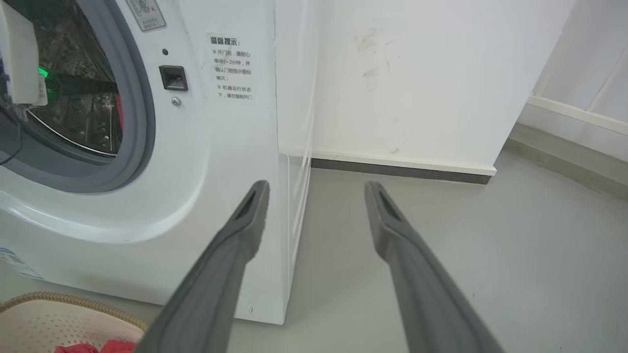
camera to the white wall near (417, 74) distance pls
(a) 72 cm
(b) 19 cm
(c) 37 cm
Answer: a
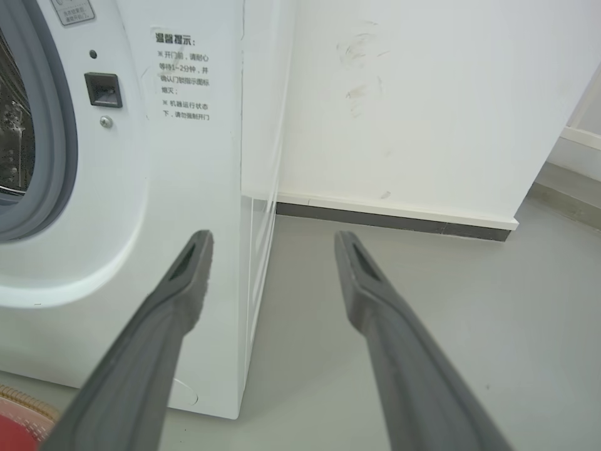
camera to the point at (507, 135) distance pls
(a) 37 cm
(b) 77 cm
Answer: b
